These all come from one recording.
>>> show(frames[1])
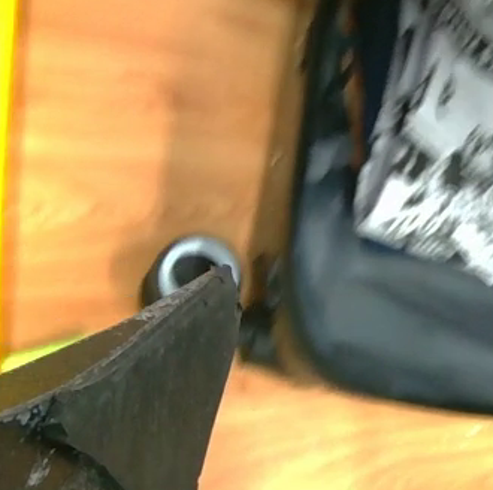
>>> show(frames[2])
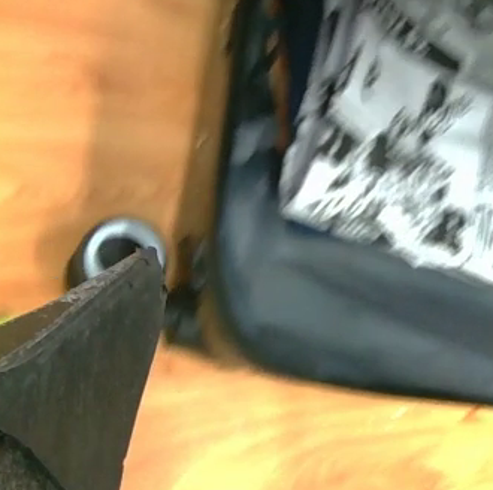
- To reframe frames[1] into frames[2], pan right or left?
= right
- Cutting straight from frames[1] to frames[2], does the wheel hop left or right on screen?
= left
